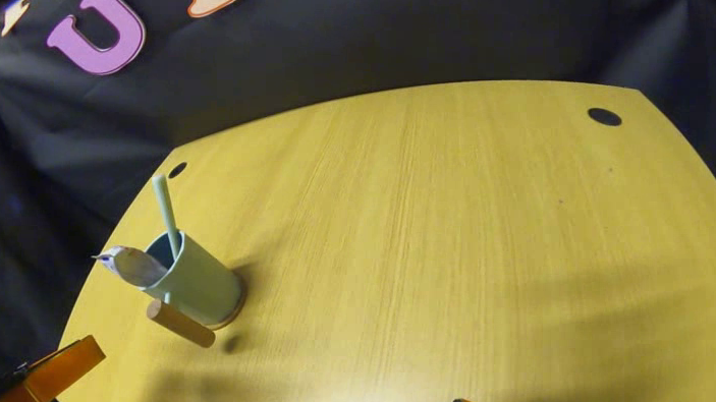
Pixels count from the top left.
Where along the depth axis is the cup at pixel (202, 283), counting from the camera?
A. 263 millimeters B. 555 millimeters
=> A
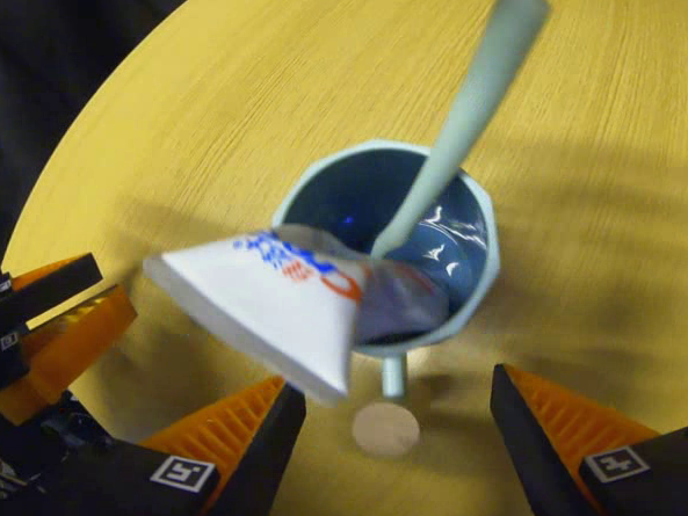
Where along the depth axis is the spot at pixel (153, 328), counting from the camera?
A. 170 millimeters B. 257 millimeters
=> B
